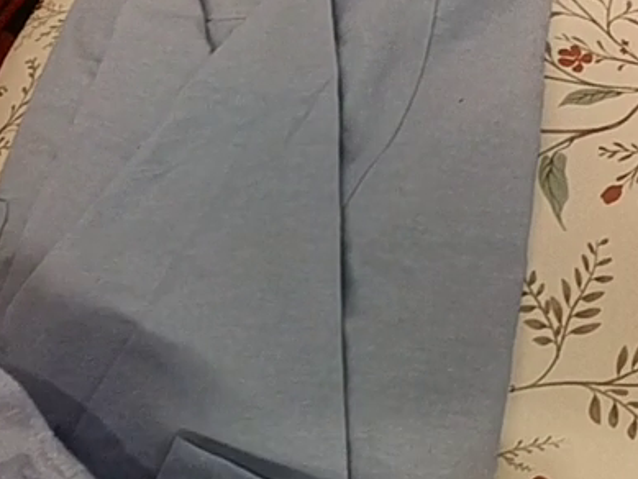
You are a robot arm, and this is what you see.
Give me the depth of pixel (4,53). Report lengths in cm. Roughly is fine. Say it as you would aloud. thirty-three centimetres
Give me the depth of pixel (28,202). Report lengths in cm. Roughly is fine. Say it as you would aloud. twenty-six centimetres
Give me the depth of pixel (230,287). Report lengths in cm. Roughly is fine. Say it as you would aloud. twenty centimetres
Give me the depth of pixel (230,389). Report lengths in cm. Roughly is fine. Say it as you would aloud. nineteen centimetres
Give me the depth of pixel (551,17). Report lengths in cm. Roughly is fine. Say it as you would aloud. twenty-three centimetres
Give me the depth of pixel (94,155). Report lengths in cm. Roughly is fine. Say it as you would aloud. twenty-five centimetres
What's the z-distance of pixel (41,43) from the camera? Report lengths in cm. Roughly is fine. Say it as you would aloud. thirty-two centimetres
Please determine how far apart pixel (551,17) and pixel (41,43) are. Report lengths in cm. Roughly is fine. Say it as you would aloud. thirty centimetres
